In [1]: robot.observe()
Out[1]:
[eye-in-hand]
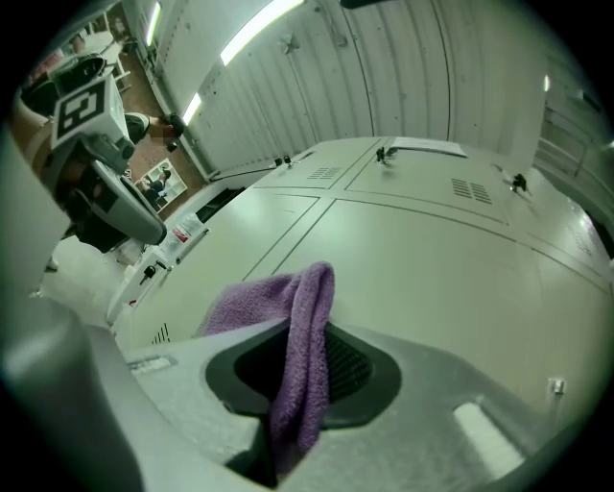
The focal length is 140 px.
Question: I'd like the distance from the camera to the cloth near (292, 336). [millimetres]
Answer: 82

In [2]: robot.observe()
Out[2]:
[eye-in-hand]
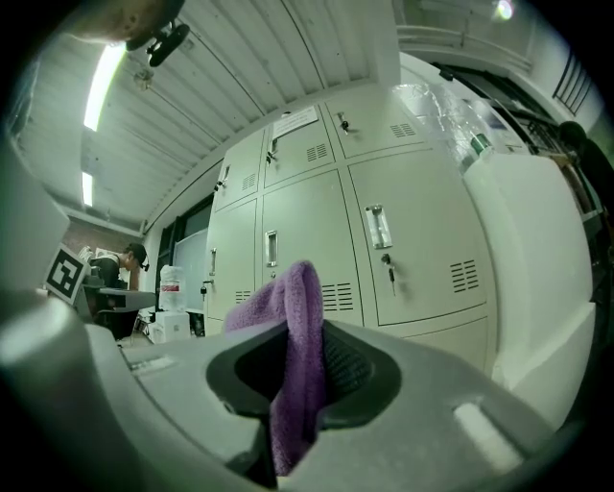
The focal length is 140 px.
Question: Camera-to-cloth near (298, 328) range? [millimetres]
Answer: 83

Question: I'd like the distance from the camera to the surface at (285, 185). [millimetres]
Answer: 455

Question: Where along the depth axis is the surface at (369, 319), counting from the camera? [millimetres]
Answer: 281

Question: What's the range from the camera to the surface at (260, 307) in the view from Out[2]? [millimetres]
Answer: 118

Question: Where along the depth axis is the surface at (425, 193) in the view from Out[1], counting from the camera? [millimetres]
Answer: 177

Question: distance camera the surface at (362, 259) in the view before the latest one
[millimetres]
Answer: 142

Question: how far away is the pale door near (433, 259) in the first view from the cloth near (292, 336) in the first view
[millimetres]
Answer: 142

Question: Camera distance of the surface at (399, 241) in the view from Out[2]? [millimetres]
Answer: 292

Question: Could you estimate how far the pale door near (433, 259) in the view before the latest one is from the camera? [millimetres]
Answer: 115

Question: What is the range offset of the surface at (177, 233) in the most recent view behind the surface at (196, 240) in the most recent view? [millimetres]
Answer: 422

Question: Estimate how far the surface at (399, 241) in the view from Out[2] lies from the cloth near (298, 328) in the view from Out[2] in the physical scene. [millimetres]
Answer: 303

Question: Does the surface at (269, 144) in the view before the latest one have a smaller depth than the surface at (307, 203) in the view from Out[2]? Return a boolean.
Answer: false

